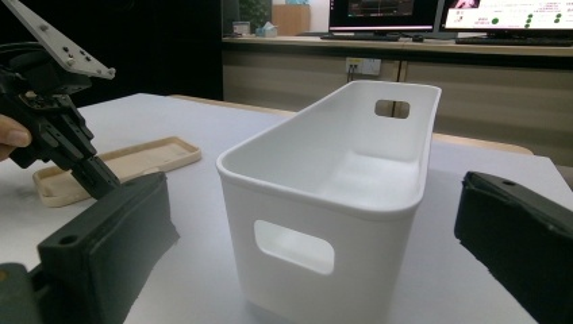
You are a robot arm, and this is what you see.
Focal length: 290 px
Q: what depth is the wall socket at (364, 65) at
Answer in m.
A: approximately 1.463 m
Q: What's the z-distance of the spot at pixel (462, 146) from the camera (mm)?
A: approximately 413 mm
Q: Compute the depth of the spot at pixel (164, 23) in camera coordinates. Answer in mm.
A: approximately 1502 mm
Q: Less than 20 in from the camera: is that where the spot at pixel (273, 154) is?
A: yes
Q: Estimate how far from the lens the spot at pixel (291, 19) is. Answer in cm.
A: approximately 389.9 cm
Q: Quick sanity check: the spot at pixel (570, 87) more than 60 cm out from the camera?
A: yes
